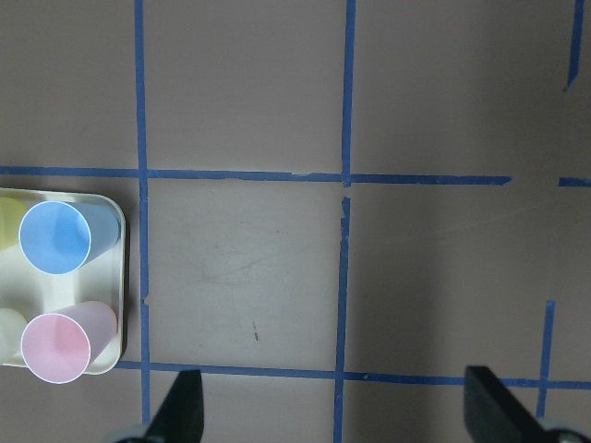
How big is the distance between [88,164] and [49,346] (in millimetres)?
214

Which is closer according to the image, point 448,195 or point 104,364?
point 448,195

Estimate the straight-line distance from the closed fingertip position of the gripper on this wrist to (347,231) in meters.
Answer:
0.348

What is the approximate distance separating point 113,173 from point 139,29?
0.553ft

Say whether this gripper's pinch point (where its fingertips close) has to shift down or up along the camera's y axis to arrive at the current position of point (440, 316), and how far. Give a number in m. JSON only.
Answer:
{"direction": "down", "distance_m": 0.053}

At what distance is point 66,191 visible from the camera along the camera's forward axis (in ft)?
1.699

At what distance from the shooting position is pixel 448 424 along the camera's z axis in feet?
1.712

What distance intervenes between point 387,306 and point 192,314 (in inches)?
9.33

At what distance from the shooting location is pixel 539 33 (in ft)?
1.520

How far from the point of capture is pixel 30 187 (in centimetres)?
52.0

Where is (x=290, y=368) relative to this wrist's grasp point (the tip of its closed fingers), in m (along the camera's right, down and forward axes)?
(-0.022, 0.122, 0.366)

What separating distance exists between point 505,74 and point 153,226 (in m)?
0.438

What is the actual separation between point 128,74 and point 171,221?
177 mm

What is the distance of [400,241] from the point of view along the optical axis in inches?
19.67

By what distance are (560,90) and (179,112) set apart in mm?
428

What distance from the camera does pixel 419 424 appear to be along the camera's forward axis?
524mm

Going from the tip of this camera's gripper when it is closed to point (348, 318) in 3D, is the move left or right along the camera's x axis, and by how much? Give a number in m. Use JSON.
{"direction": "right", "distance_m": 0.048}

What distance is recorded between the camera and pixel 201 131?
49.9cm

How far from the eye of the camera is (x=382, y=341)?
1.690 ft

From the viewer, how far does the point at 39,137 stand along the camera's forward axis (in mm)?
512

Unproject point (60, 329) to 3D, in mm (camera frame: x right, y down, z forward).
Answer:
(-276, 124, 498)

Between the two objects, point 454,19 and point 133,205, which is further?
point 133,205

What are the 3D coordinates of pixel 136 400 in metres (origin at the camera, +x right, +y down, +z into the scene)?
(-0.206, 0.226, 0.545)

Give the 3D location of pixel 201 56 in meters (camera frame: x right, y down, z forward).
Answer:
(-0.110, -0.190, 0.489)

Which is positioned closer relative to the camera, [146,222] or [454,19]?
[454,19]
